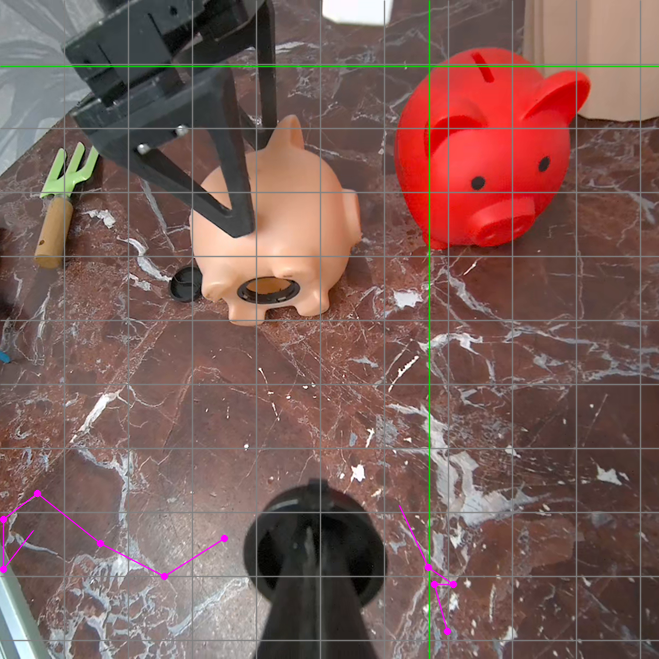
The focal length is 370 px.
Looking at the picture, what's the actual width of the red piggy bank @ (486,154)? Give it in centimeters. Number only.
10.5
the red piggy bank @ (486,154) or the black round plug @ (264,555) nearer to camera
black round plug
